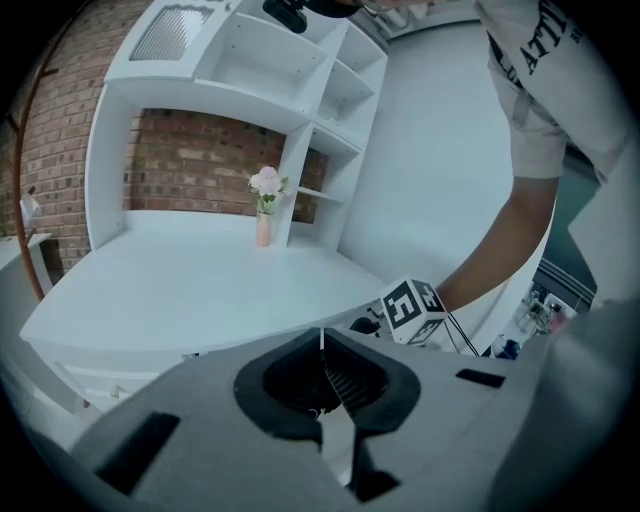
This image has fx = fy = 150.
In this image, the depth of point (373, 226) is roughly 946 mm.
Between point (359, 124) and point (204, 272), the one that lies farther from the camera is point (359, 124).
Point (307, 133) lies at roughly 451 mm from the camera.
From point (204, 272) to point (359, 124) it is 867 mm.
